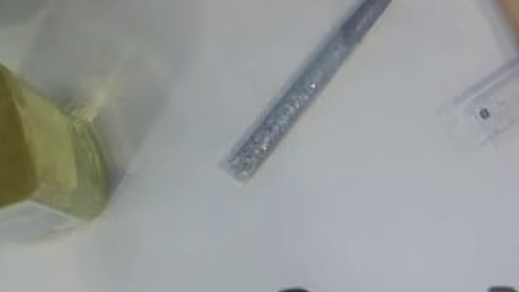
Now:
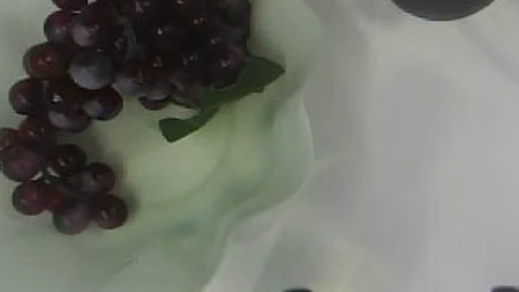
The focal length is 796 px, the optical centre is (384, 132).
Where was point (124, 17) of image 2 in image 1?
out of view
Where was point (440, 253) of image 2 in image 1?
[213, 47]
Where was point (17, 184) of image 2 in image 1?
out of view
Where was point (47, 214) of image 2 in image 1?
out of view
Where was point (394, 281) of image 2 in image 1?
[167, 72]
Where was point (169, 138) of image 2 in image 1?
out of view
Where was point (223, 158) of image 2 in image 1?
out of view
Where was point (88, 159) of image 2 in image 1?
out of view
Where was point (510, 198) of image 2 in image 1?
out of view
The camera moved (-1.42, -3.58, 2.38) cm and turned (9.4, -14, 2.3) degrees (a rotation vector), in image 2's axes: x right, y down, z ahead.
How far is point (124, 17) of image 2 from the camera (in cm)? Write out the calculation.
Match in image 1: out of view, so can't triangulate
Estimated depth ≈ 38.8 cm
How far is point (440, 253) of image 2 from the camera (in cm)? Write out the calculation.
Match in image 1: (213, 47)
Lens distortion: small
Without the rotation = (213, 47) rotated by (-9.4, 14, -2.3) degrees = (410, 182)
Disparity in y = 182 - 253 = -71 px
Pixels from centre = 182 - 132 = 50 px
Depth = (focal length · move down - pixels from centre · move ahead) / disparity = (796 · (-3.58) - 50 · 2.38) / (-71) = (-2849.68 - 119) / (-71) = -2968.68 / (-71) = 41.8 cm
